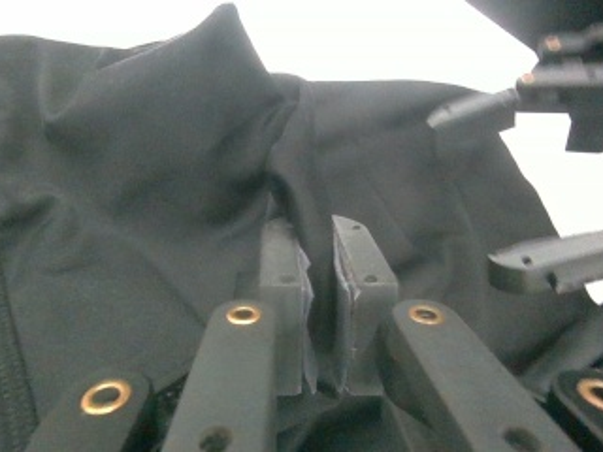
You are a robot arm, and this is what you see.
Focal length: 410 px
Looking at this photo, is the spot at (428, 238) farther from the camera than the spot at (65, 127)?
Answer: Yes
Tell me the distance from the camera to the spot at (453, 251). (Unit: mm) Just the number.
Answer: 210
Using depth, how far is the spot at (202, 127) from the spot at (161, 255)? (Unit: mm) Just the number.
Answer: 53
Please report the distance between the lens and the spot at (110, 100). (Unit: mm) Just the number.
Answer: 153
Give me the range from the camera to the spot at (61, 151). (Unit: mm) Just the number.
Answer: 158
